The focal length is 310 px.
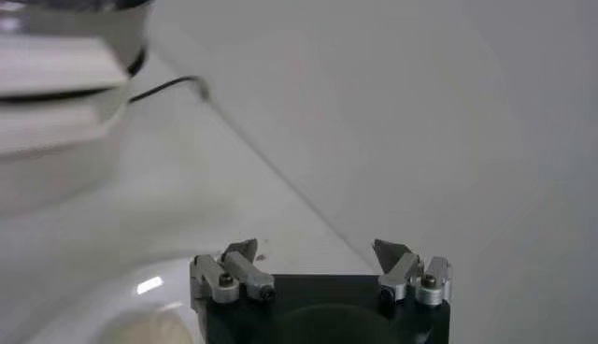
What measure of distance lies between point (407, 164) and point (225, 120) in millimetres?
295

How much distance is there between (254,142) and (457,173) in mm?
306

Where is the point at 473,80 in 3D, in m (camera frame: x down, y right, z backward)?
(-0.110, 0.203, -0.360)

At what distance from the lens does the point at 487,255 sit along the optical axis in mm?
404

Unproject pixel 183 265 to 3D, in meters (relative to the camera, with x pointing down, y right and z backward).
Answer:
(0.099, -0.127, -0.326)

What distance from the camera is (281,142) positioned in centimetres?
54.0

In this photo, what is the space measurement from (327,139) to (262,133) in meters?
0.113

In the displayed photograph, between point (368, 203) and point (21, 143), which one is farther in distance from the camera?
point (368, 203)

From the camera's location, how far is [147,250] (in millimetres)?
318

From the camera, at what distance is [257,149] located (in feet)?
1.646

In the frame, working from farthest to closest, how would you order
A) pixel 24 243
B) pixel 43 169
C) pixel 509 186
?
pixel 509 186, pixel 43 169, pixel 24 243

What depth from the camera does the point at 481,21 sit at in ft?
1.113

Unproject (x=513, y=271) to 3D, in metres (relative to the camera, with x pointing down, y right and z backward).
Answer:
(0.125, 0.270, -0.388)

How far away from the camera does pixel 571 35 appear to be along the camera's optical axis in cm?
29.5

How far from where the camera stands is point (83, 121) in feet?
0.995

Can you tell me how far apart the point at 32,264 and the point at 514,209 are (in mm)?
510

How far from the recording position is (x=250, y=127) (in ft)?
1.720

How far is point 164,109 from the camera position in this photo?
45.0cm

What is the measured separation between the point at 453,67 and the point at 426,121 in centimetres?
7.2

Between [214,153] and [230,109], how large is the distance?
0.355ft

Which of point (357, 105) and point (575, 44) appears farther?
point (357, 105)

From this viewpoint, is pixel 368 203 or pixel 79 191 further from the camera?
pixel 368 203

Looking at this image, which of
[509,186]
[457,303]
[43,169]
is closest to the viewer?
[43,169]
